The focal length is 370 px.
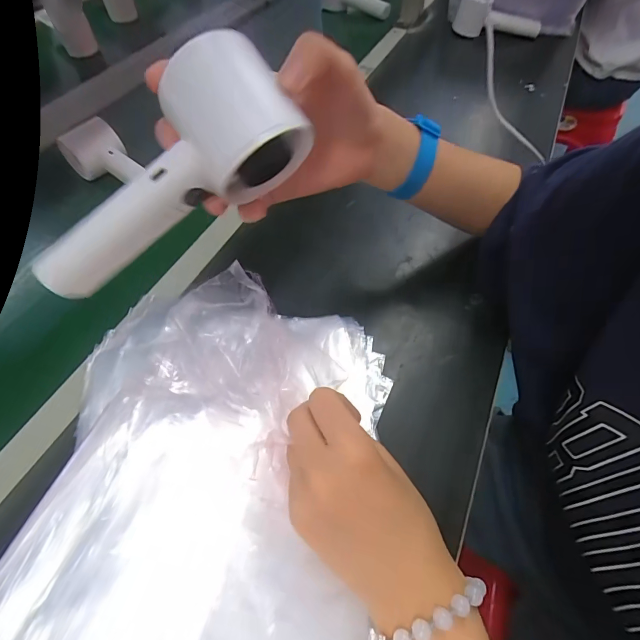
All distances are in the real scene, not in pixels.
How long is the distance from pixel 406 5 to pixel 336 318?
0.697 metres

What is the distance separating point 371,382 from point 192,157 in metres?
0.228

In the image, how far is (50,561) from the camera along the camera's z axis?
230 mm

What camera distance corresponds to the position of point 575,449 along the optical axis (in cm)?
27.3

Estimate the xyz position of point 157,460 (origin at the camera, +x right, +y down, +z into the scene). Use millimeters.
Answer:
(-110, 95, 249)

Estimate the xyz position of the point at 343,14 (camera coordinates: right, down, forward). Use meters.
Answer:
(0.045, -0.599, 0.719)

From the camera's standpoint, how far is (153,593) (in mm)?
211

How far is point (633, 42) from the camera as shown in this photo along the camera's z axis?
87.5 cm

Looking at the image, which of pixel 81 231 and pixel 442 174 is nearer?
pixel 81 231

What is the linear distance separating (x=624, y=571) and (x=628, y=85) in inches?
50.02

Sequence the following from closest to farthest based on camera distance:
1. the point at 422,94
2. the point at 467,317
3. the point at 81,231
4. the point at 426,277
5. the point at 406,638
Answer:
the point at 406,638 → the point at 81,231 → the point at 467,317 → the point at 426,277 → the point at 422,94

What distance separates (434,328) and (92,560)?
0.315 m

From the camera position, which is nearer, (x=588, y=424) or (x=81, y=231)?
(x=81, y=231)

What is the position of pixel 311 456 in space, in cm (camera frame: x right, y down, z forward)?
(-0.5, 7.1, 19.1)

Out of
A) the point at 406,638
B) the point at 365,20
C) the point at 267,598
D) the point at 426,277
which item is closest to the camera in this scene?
the point at 406,638

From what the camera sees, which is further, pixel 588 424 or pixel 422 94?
pixel 422 94

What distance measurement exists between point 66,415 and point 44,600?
122 millimetres

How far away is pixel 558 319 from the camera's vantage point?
0.294 metres

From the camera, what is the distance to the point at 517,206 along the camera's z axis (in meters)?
0.327

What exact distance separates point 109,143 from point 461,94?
0.513 metres

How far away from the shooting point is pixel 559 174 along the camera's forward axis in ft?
0.940

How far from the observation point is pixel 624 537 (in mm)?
246

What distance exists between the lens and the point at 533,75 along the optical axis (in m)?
0.713
